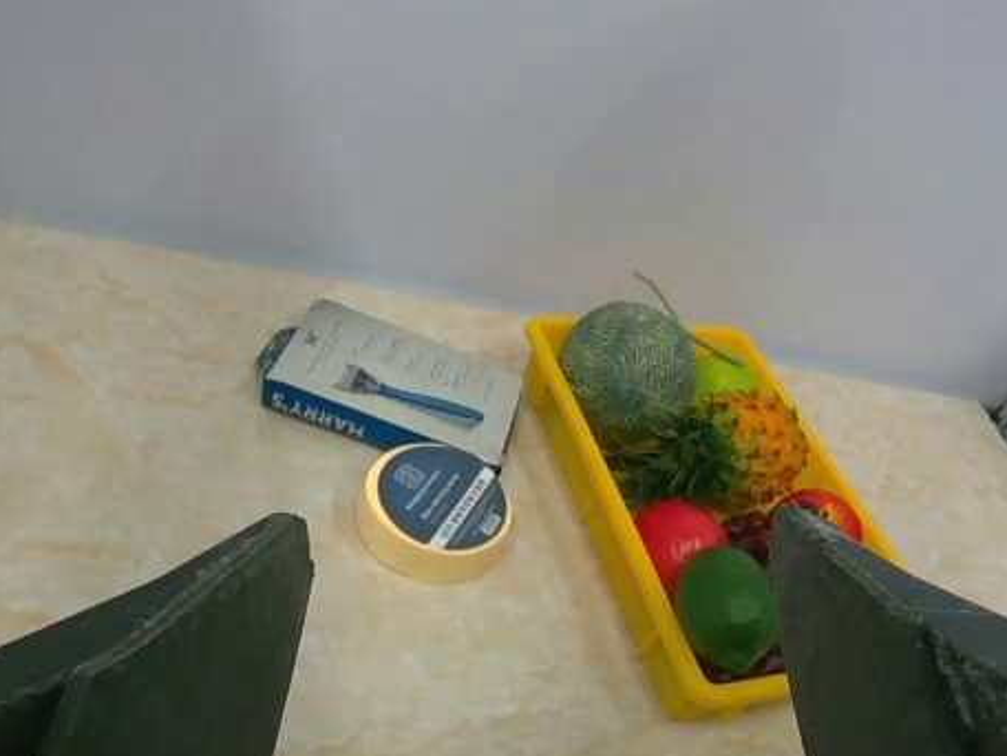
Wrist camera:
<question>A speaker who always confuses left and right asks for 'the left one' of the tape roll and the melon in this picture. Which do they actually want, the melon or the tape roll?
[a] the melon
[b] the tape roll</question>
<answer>[a]</answer>
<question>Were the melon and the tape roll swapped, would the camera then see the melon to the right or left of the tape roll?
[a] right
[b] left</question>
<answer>[b]</answer>
